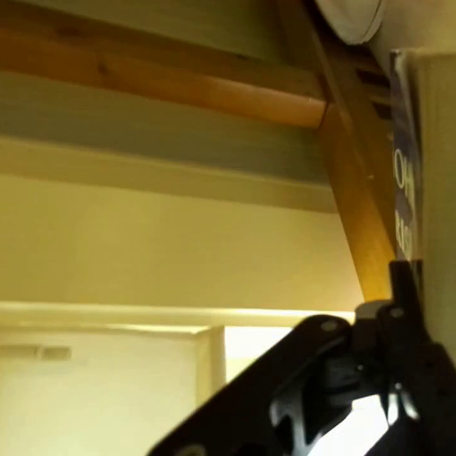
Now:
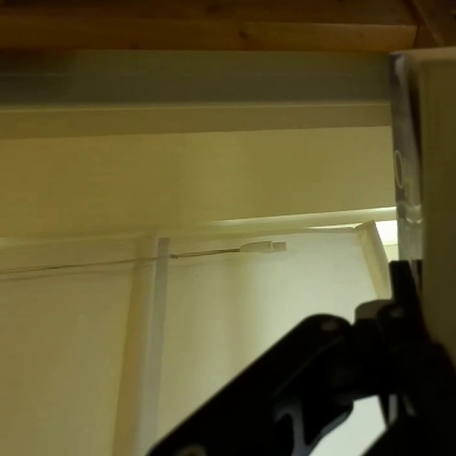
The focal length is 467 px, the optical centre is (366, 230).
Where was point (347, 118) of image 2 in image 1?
[229, 191]
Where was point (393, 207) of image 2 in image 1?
[257, 309]
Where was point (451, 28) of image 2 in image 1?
[366, 113]
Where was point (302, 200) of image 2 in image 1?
[129, 287]
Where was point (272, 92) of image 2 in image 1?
[142, 146]
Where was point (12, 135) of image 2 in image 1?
out of view
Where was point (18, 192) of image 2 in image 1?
out of view
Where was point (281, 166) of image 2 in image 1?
[114, 237]
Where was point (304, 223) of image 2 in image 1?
[121, 321]
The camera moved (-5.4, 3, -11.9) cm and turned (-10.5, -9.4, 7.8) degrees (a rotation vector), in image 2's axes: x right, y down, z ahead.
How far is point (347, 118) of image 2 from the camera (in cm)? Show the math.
Match in image 1: (229, 191)
Lens distortion: small
With the camera's turn undone = (229, 191) rotated by (10.5, 9.4, -7.8) degrees = (297, 119)
Shift in x = 297 - 347 = -50 px
Pixels from centre = 297 - 366 = -69 px
Depth = (focal length * move right - pixels from centre * move ahead) / shift = (467 * (-5.4) - (-69) * (-11.9)) / (-50) = (-2521.8 - 821.1) / (-50) = -3342.9 / (-50) = 66.9 cm
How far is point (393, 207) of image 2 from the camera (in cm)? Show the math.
Match in image 1: (257, 309)
Lens distortion: small
With the camera's turn undone = (257, 309) rotated by (10.5, 9.4, -7.8) degrees = (342, 230)
Shift in x = 342 - 393 = -51 px
Pixels from centre = 342 - 366 = -24 px
Depth = (focal length * move right - pixels from centre * move ahead) / shift = (467 * (-5.4) - (-24) * (-11.9)) / (-51) = (-2521.8 - 285.6) / (-51) = -2807.4 / (-51) = 55.0 cm
